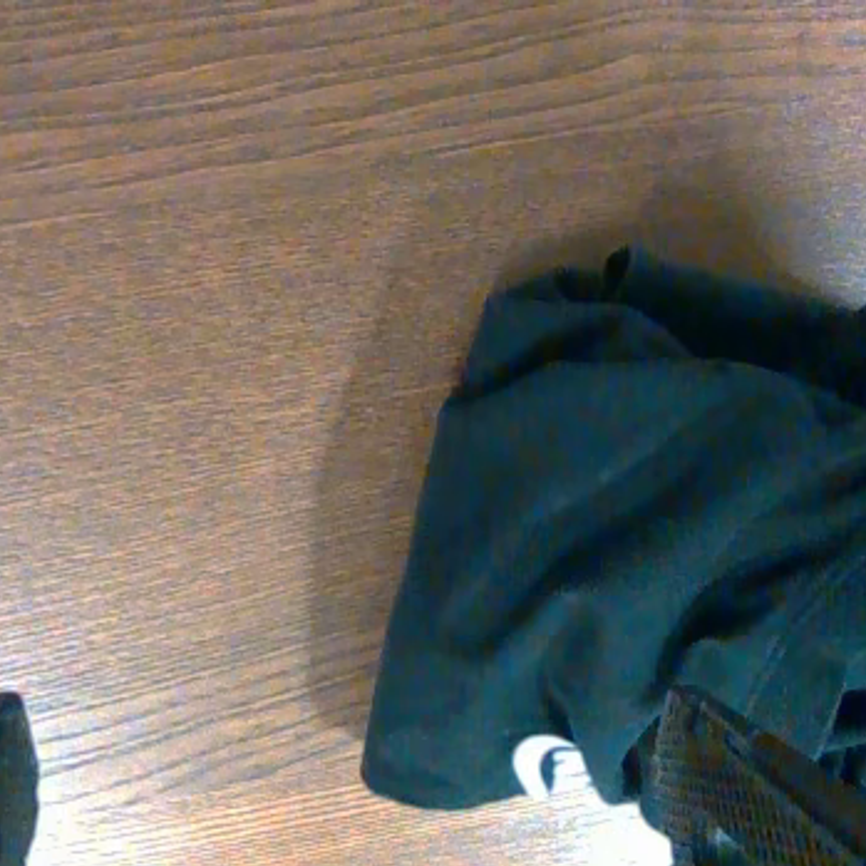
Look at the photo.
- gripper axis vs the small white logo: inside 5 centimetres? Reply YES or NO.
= NO
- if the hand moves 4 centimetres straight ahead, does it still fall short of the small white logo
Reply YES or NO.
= YES
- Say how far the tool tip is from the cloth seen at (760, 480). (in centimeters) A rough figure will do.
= 13
